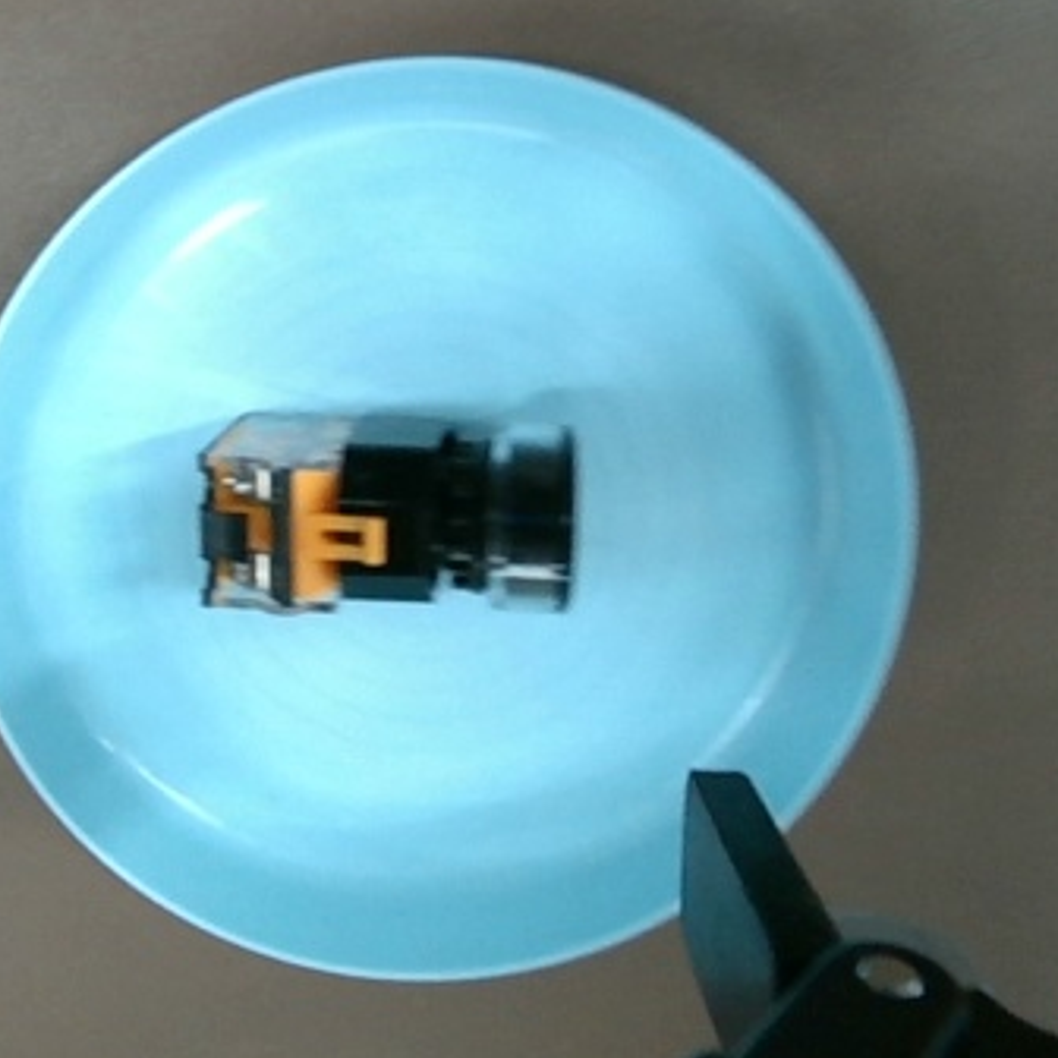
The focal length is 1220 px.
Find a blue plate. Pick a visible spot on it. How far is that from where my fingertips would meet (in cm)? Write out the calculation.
Where the fingertips would meet: pixel (323, 837), depth ≈ 16.4 cm
Blue plate: pixel (706, 300), depth ≈ 23.7 cm
Forward = object depth - fingertip depth = 23.7 - 16.4 = 7.3 cm
Right of the fingertips ≈ 7.0 cm
Down from the fingertips ≈ -7.7 cm
Straight-line distance = √(forward² + right² + down²) = √(7.3² + 7.0² + (-7.7)²) = 12.7 cm
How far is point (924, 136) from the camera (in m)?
0.241
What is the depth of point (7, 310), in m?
0.226
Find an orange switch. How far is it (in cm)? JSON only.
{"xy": [385, 517], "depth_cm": 21.2}
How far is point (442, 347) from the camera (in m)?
0.241
